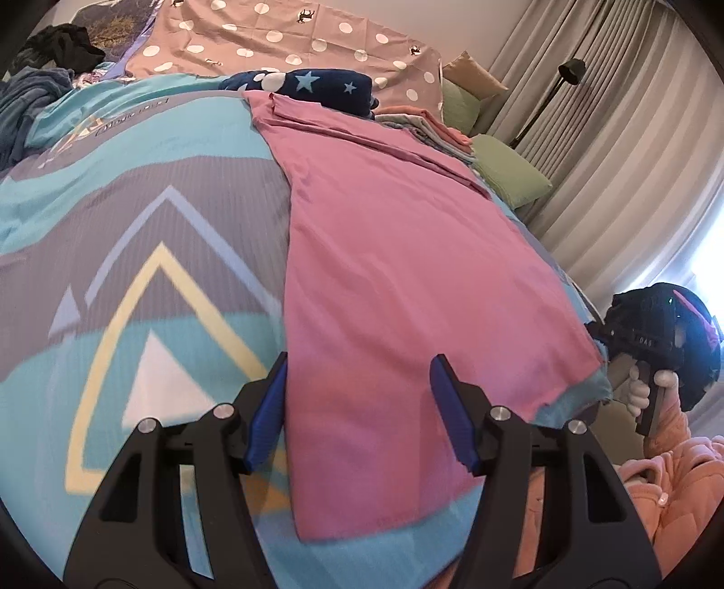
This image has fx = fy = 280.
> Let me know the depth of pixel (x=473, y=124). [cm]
144.1 cm
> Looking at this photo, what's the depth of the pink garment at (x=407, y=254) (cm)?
20.3 cm
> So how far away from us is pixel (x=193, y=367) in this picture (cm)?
9.8 cm
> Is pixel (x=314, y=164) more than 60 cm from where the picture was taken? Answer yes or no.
no
